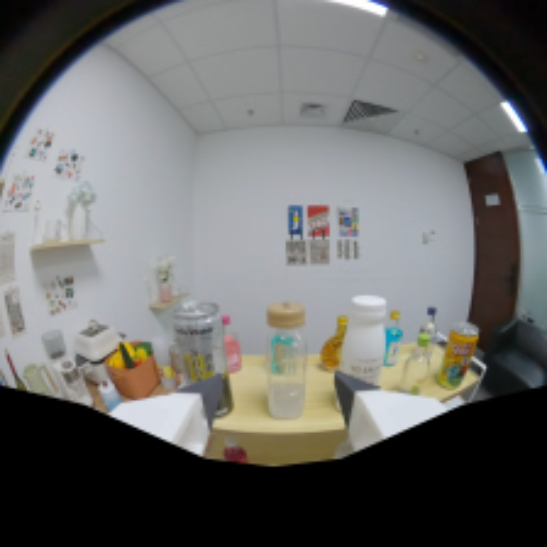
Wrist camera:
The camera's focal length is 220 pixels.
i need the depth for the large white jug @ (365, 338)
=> Roughly 200 millimeters.
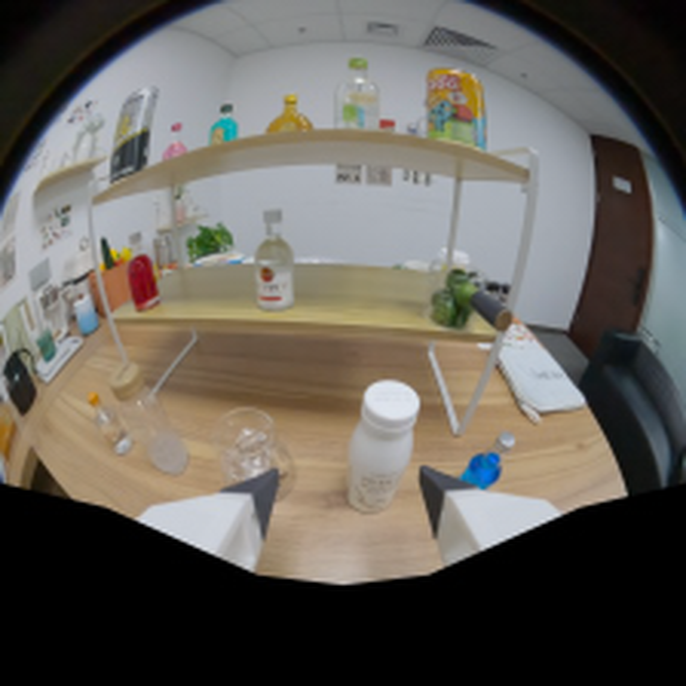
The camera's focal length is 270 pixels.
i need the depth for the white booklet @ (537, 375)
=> Roughly 407 millimeters.
